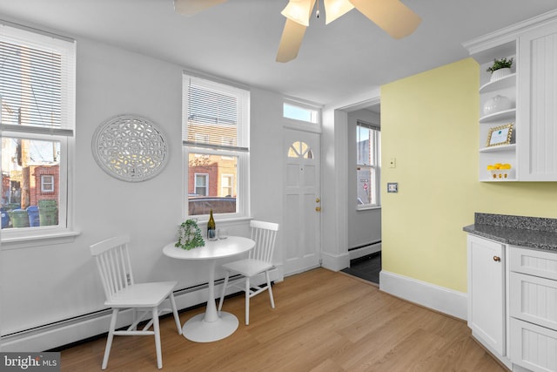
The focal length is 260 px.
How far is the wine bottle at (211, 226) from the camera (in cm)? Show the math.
Opposite edges: (211, 209), (211, 239)
Real span: about 31.7 cm
Span in the image = 239 - 209 = 30 px
Depth = focal length * real span / span in the image = 260 * 31.7 / 30 = 274.7 cm
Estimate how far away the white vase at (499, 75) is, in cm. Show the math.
Opposite edges: (490, 78), (511, 70)
Real span: about 19.6 cm
Span in the image = sqrt((511 - 490)^2 + (78 - 70)^2) = 22 px
Depth = focal length * real span / span in the image = 260 * 19.6 / 22 = 231.6 cm
